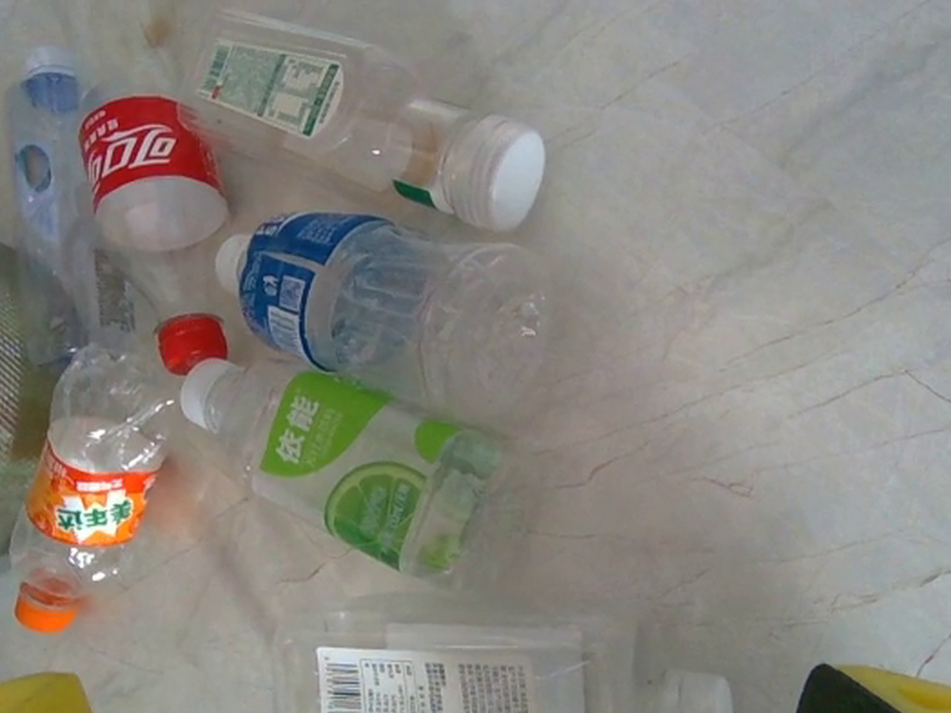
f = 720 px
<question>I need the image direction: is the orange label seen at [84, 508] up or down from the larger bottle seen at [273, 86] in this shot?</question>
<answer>Down.</answer>
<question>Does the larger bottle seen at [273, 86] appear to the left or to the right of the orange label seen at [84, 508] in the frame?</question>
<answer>Right.</answer>
